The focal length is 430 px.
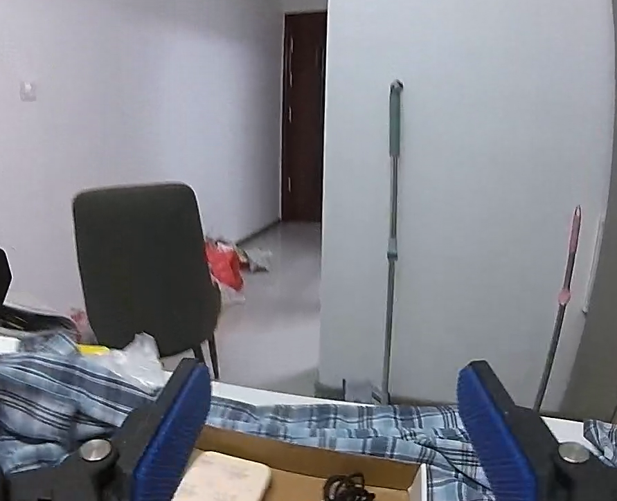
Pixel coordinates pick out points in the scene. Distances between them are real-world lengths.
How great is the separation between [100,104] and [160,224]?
128.9cm

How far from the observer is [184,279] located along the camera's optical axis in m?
1.157

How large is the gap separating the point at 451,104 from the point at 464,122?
6.6cm

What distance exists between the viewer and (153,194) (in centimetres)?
103.4

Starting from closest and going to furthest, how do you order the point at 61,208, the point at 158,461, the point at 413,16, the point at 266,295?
the point at 158,461 → the point at 413,16 → the point at 61,208 → the point at 266,295

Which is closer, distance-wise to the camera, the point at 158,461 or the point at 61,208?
the point at 158,461

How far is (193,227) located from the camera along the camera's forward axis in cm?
112.4

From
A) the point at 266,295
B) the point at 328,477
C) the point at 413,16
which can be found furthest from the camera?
the point at 266,295

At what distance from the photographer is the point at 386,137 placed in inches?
51.33

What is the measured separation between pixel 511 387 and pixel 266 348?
1185mm

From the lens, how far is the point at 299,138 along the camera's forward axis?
411.8cm

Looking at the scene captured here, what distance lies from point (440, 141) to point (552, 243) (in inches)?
19.42

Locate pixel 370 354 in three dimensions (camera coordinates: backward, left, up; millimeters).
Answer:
(-1513, -226, -381)

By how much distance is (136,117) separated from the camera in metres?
2.199

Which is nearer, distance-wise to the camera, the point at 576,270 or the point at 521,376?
the point at 576,270

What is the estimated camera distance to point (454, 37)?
114.8 cm

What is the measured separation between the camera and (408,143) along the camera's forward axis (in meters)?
1.287

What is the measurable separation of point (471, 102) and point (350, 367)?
1.028m

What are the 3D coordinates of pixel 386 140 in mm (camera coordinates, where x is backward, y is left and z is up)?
(-1306, -246, 349)

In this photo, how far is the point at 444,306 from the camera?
1.374m

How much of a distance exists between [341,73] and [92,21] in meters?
1.391

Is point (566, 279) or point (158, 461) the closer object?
point (158, 461)

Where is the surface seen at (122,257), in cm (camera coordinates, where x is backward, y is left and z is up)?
(-105.2, 49.3, -1.8)
